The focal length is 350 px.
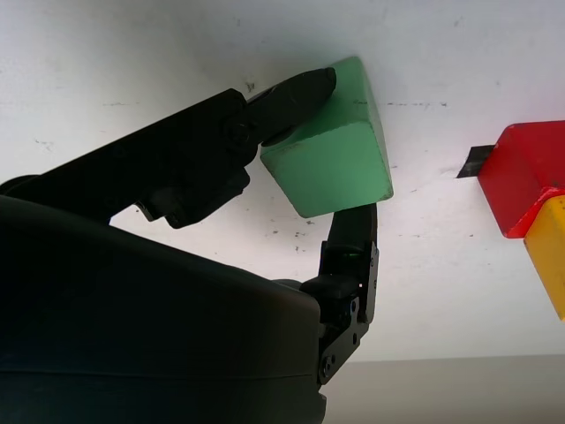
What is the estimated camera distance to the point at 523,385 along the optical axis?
2.474 ft

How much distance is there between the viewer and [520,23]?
0.148m

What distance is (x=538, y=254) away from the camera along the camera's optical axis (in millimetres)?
187

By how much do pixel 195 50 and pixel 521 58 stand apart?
152mm

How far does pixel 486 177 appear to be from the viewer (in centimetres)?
21.8

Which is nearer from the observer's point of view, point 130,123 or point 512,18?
point 512,18

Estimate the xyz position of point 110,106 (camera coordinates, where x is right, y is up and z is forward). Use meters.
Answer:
(-0.093, 0.055, 0.179)

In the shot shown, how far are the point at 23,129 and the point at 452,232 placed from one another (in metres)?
0.308

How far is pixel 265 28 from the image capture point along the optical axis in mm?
148

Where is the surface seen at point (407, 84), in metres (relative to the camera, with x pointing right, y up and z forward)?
(0.058, 0.064, 0.172)

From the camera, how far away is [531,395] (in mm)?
775

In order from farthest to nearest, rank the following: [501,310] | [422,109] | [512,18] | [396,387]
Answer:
[396,387]
[501,310]
[422,109]
[512,18]

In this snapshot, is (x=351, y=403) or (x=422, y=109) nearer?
(x=422, y=109)

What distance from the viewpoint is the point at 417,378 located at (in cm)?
71.8

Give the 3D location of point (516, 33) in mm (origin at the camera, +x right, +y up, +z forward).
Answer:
(100, 79, 151)

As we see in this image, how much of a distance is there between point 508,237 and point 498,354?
614mm

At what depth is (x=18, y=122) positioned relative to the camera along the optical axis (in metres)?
0.186

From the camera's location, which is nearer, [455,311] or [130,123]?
[130,123]

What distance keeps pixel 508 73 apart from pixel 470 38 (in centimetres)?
3.2

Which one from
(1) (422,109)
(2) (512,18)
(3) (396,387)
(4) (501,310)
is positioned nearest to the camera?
(2) (512,18)

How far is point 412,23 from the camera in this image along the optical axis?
0.147 m

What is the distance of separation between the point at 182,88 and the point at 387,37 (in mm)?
100

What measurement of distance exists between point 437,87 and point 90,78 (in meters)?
0.171
